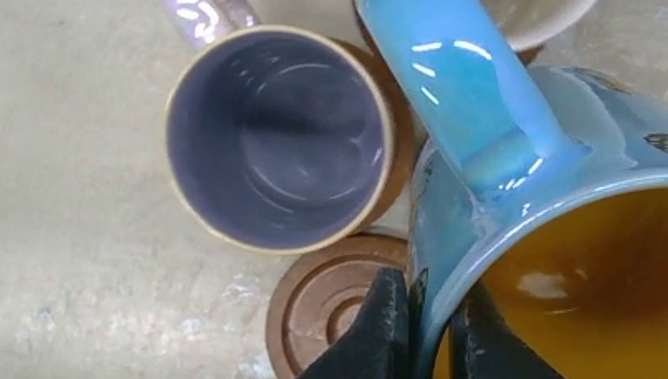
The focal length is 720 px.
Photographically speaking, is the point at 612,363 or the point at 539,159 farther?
the point at 612,363

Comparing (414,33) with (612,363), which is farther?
(612,363)

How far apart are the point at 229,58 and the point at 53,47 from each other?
0.547 ft

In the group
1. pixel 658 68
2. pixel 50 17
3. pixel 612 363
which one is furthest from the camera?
pixel 50 17

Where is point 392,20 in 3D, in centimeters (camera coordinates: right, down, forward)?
(1.1, -2.9, 12.6)

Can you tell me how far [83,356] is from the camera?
42.7 cm

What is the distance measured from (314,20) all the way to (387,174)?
151 mm

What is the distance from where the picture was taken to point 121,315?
422 mm

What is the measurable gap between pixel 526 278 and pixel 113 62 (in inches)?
11.32

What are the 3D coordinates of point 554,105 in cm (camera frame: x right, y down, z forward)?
(4.4, -1.7, 13.8)

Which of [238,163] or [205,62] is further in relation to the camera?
[238,163]

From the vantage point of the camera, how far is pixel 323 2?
39.0 cm

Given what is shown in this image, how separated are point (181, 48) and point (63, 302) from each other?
15.6 centimetres

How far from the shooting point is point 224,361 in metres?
0.42

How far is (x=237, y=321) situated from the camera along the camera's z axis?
416 mm

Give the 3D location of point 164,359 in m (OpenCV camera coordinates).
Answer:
(-0.094, 0.097, 0.423)

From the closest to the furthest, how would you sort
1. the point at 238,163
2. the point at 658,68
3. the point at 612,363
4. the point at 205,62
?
the point at 612,363, the point at 205,62, the point at 238,163, the point at 658,68

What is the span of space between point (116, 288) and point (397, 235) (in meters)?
0.16

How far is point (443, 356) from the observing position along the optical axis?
0.367 feet

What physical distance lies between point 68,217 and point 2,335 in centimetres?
7.8

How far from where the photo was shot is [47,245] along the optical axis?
422 mm

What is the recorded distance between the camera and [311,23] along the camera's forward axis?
39.2cm

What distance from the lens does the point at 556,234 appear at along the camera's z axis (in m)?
0.19
